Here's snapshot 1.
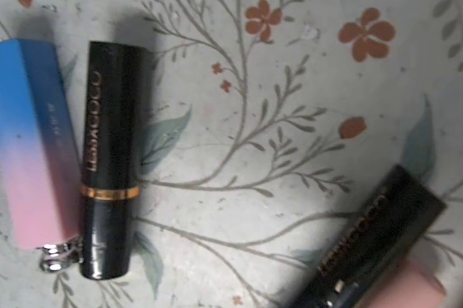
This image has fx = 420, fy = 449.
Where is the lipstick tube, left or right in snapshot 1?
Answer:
right
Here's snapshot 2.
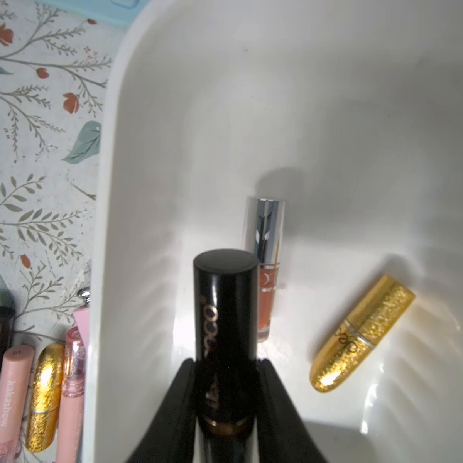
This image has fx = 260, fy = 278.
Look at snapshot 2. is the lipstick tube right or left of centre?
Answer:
left
